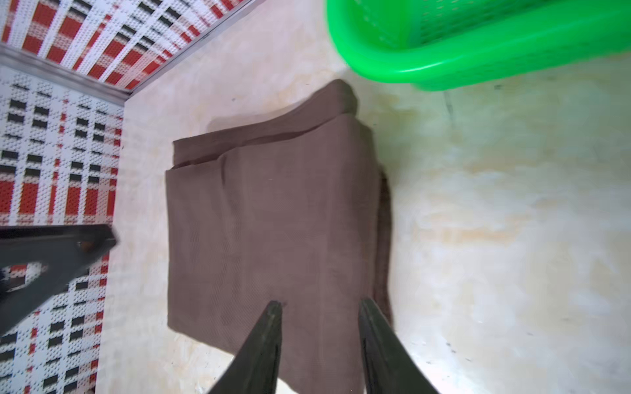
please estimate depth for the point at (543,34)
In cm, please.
9.1

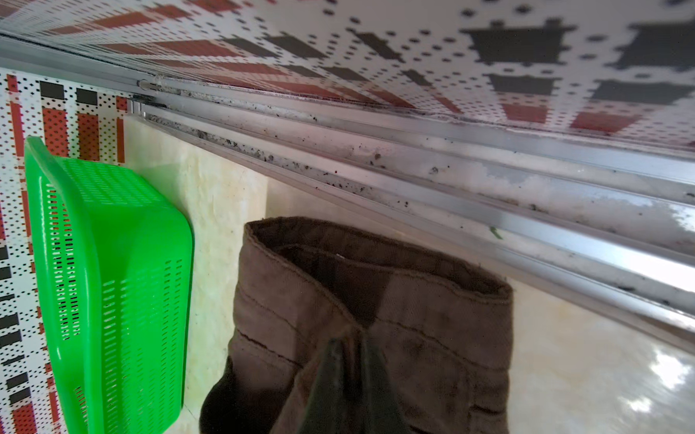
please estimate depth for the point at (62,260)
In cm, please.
38.5

